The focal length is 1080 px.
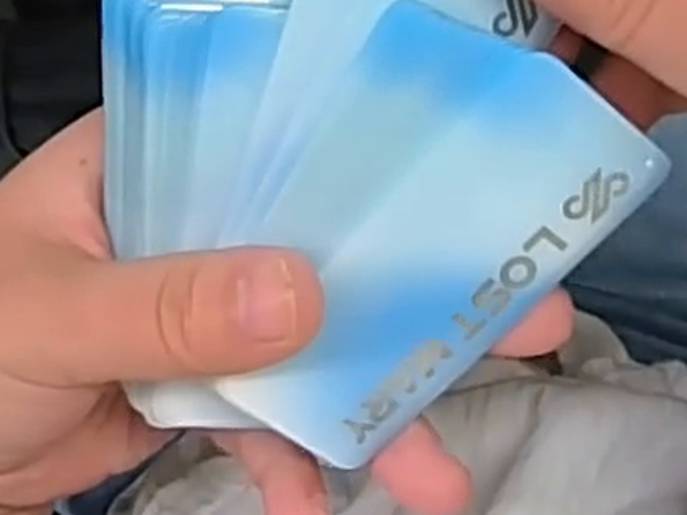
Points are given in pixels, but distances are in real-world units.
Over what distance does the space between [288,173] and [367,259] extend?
0.068 ft

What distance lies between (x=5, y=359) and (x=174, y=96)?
5.6 centimetres

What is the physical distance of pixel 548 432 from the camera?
0.25 meters

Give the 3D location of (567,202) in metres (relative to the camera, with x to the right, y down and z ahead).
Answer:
(0.038, -0.009, 0.187)

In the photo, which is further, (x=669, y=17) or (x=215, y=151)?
(x=215, y=151)

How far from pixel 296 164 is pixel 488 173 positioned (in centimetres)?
3.3

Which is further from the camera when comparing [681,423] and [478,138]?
[681,423]

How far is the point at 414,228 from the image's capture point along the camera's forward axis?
0.608 feet

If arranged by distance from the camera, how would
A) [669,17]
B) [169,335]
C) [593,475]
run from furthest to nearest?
[593,475] → [169,335] → [669,17]

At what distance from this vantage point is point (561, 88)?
0.18 meters

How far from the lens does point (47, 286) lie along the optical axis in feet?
0.61

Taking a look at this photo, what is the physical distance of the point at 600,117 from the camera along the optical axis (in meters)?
0.18

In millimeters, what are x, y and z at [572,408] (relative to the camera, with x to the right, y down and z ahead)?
(53, 35, 255)

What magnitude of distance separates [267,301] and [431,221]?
32 millimetres

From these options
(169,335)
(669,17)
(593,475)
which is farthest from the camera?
(593,475)

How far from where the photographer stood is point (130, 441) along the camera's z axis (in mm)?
239

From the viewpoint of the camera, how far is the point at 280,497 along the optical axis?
20.8cm

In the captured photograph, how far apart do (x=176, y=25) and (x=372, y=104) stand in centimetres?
3.6

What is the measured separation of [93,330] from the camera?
0.19 m

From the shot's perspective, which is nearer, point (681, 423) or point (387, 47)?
point (387, 47)

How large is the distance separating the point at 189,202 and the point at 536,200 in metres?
0.06

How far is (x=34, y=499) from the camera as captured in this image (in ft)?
0.76

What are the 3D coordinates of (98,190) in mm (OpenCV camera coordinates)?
(-48, -13, 206)
